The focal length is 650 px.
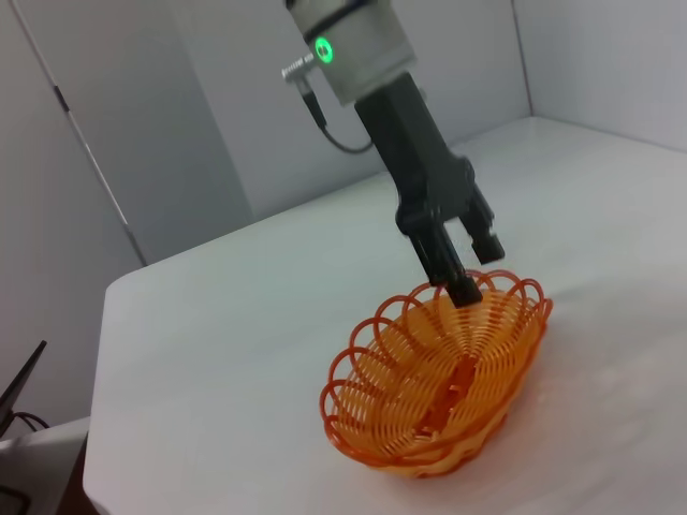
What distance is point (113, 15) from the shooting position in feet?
3.154

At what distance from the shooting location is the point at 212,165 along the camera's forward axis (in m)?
1.076

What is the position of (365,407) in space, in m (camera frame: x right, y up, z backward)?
(0.010, -0.095, -0.416)

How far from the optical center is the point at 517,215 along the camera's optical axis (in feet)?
2.018

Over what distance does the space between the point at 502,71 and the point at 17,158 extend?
0.741m

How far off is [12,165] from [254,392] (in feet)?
2.450

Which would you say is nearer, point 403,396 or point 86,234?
point 403,396

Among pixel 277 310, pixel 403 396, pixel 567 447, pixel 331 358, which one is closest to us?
pixel 567 447

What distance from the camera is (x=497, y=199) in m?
0.663

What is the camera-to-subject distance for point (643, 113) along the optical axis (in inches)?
25.97

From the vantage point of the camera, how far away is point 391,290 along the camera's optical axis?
1.839ft

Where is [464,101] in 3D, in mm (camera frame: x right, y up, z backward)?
(147, 204, -843)

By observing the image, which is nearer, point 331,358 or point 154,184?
point 331,358

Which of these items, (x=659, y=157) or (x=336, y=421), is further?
(x=659, y=157)

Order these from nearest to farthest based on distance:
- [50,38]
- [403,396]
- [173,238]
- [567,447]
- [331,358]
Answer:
1. [567,447]
2. [403,396]
3. [331,358]
4. [50,38]
5. [173,238]

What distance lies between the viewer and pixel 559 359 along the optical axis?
41.3 cm

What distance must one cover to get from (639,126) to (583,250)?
0.755ft

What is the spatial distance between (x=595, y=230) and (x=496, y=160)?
23.8cm

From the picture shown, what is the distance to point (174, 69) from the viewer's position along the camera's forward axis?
1.004 metres

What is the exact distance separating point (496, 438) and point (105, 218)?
88.8 centimetres

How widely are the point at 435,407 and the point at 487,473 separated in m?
0.062

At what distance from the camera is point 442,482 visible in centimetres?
35.3

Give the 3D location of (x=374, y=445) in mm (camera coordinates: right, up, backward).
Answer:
(14, -110, -385)
